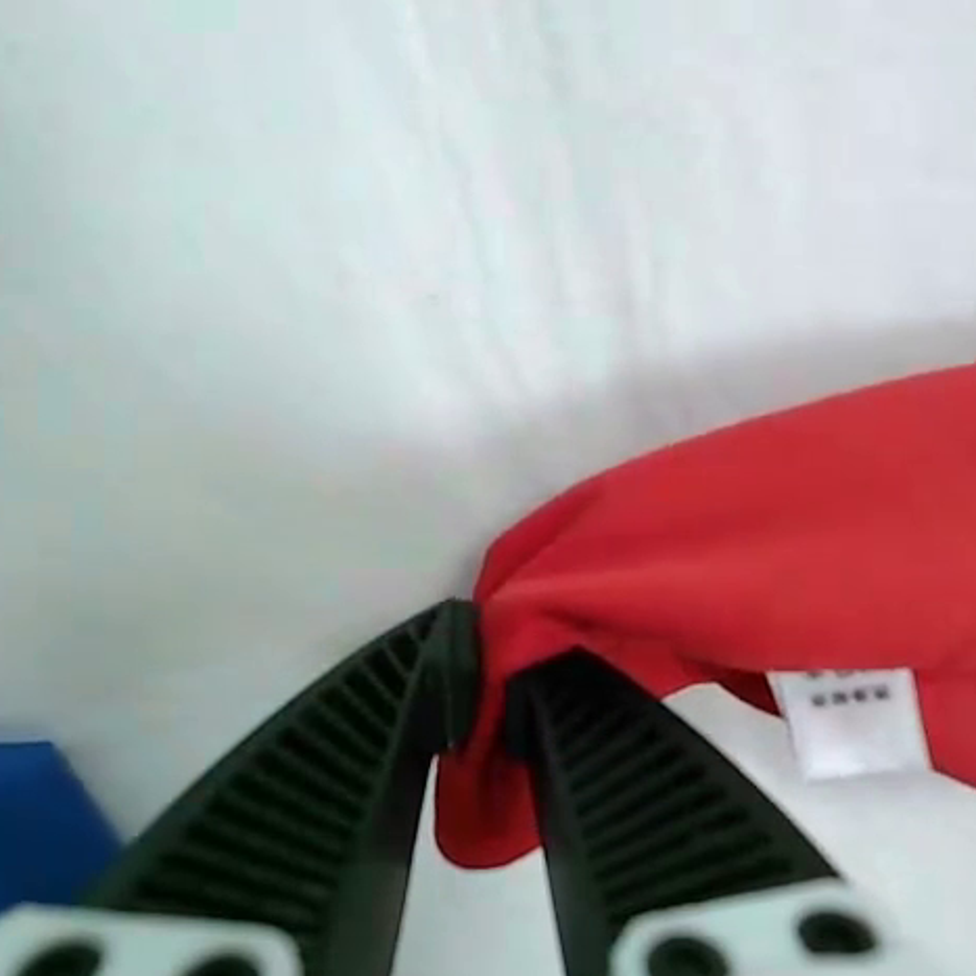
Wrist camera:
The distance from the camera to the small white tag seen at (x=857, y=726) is 13.2cm.
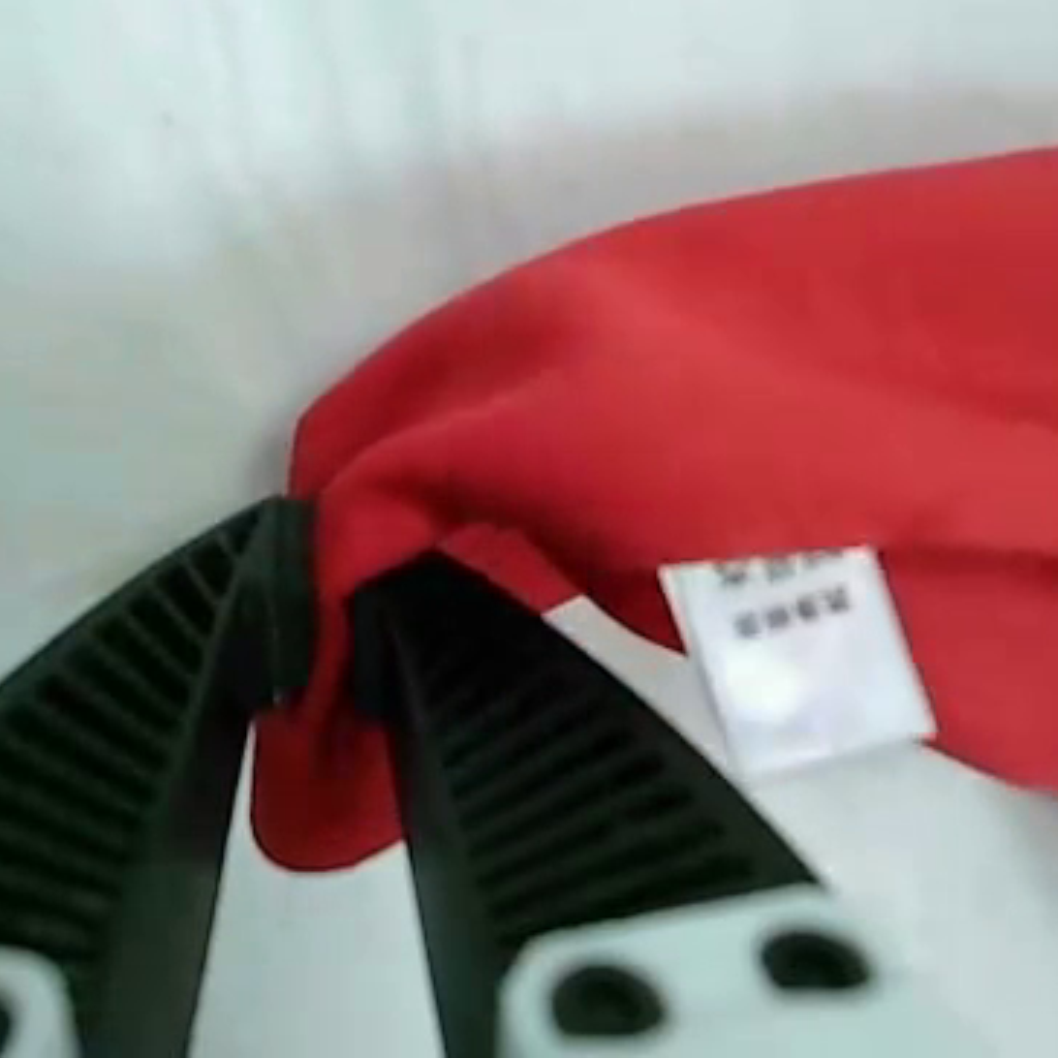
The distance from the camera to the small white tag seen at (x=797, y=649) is 12.8cm.
